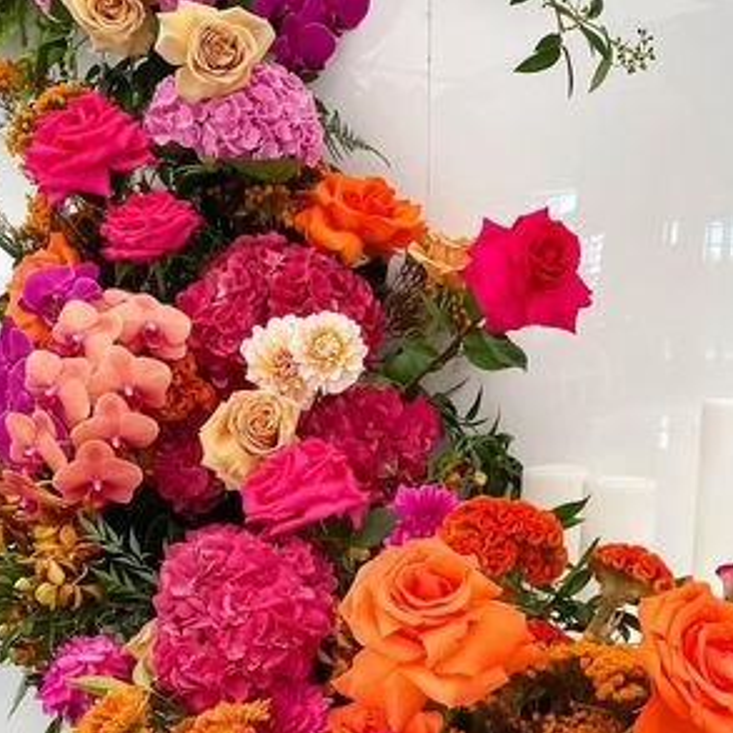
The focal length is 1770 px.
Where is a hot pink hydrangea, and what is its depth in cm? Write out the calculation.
Position in the image: (268, 296)
Opposite edges: (191, 318), (361, 276)
Size in the image = sqrt((361 - 191)^2 + (318 - 276)^2) = 175 px
Actual size ≈ 14.1 cm
Distance = focal length * actual size / size in the image = 1770 * 14.1 / 175 = 142.6 cm
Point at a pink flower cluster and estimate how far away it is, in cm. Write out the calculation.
Position in the image: (96, 396)
Opposite edges: (56, 491), (141, 296)
Size in the image = sqrt((141 - 56)^2 + (491 - 296)^2) = 213 px
Actual size ≈ 16.1 cm
Distance = focal length * actual size / size in the image = 1770 * 16.1 / 213 = 133.8 cm
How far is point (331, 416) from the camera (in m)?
1.413
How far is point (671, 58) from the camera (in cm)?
147.9
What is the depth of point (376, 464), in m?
1.417
